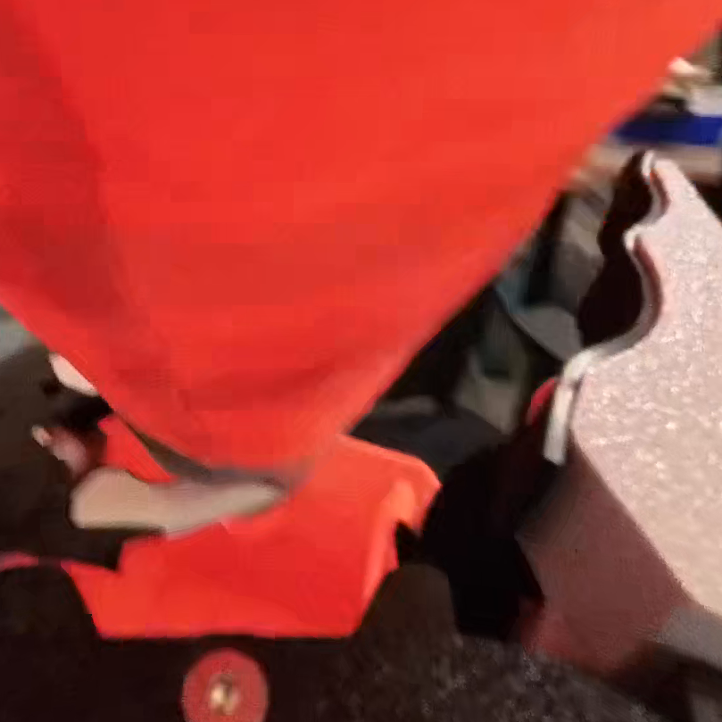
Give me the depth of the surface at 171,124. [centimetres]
7.0

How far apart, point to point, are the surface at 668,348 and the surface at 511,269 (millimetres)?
2898

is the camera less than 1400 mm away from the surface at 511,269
nope

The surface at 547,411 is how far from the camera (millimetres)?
83

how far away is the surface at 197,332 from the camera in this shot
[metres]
0.109

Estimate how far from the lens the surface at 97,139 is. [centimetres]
7.0

